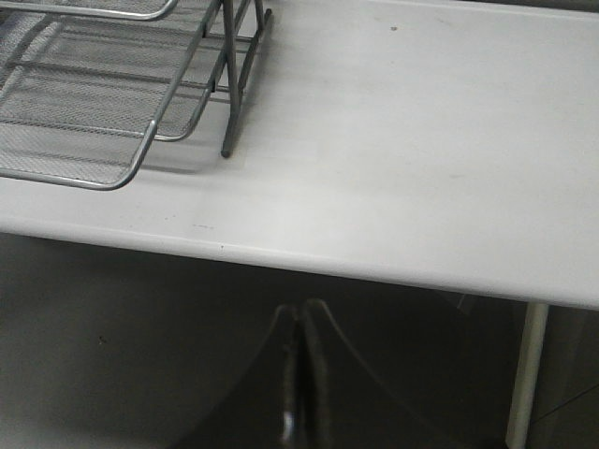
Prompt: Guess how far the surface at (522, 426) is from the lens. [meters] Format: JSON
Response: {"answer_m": 0.842}

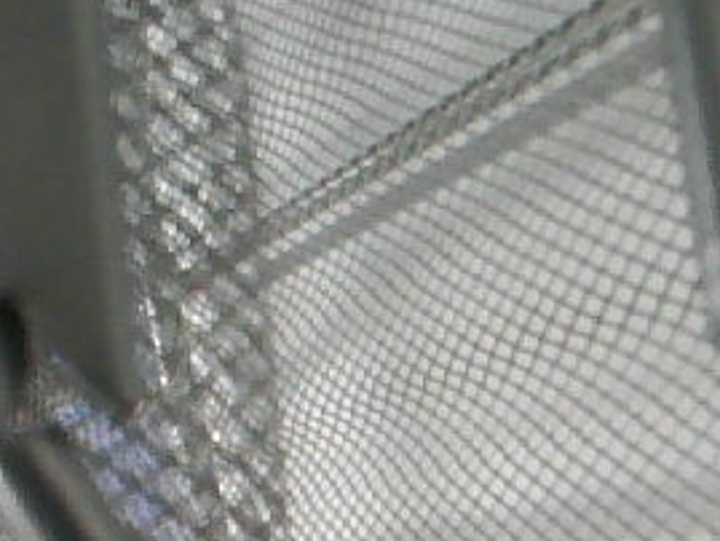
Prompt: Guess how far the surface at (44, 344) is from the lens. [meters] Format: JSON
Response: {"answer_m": 0.071}

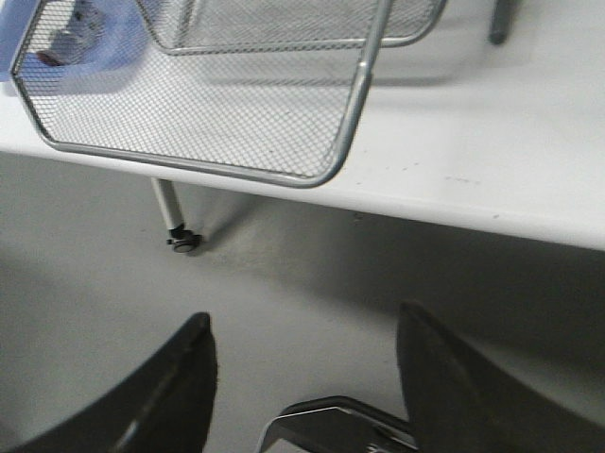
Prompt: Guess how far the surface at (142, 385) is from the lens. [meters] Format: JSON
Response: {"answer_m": 0.080}

